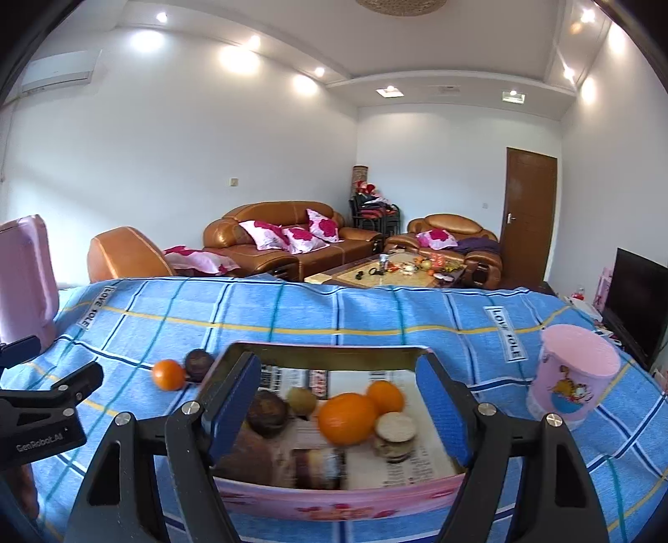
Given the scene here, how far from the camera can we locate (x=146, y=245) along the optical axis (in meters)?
0.940

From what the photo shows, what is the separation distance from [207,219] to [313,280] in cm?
151.6

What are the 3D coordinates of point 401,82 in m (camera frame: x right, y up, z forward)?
(0.933, 2.972, 2.744)

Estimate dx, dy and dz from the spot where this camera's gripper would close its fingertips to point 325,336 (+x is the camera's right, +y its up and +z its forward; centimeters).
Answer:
(-1.4, -2.0, 16.4)

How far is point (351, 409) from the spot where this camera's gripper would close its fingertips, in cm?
6.9

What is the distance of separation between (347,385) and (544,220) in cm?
425.8

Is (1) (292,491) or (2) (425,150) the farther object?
(2) (425,150)

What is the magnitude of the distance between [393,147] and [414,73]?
1.489 meters

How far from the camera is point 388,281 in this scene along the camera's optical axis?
1.564 m

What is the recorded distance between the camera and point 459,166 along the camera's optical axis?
3393mm

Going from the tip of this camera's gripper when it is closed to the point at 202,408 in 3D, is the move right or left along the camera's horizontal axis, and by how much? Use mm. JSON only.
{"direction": "left", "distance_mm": 46}

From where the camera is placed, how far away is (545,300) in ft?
1.056

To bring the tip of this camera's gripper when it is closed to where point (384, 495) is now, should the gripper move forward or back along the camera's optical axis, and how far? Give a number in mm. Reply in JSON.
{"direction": "back", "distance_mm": 26}

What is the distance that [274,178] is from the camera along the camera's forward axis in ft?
9.439

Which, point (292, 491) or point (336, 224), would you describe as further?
point (336, 224)

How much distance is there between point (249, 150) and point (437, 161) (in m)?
2.858

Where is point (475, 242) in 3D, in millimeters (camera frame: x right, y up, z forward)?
(1795, 585, 2952)

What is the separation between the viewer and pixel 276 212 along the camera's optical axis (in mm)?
2709

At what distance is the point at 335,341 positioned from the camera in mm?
290

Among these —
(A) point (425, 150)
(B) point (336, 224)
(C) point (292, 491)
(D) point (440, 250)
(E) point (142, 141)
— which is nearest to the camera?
(C) point (292, 491)

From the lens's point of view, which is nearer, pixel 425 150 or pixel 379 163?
pixel 425 150

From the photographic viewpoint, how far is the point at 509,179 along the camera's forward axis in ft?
9.912

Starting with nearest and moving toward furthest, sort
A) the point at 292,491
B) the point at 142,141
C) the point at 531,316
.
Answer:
the point at 292,491, the point at 531,316, the point at 142,141

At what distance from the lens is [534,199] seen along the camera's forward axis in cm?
287.6

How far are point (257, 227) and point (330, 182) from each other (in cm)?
197.8

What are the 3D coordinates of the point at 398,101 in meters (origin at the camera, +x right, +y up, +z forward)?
(1.052, 3.202, 3.474)

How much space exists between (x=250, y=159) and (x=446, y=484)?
3057 millimetres
